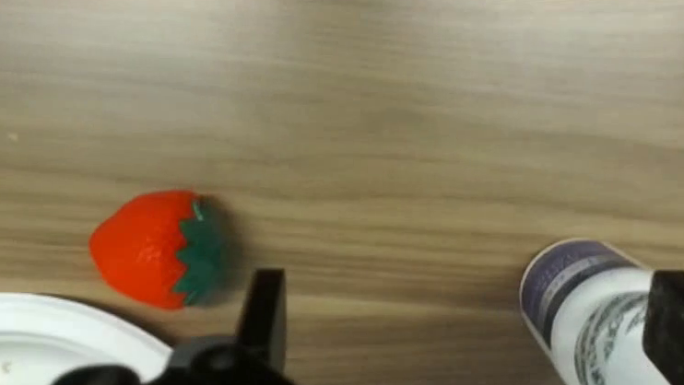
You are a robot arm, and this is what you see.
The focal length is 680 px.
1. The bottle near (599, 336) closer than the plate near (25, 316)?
yes
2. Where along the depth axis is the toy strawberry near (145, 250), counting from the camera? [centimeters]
approximately 23.9 cm
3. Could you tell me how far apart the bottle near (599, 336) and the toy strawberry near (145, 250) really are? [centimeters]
approximately 15.2 cm
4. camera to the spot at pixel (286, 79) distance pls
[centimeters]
approximately 27.0 cm
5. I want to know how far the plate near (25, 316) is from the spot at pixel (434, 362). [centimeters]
approximately 16.7 cm
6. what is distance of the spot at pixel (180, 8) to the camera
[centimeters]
approximately 27.0 cm
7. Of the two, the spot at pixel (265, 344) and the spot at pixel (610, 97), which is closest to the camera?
the spot at pixel (265, 344)
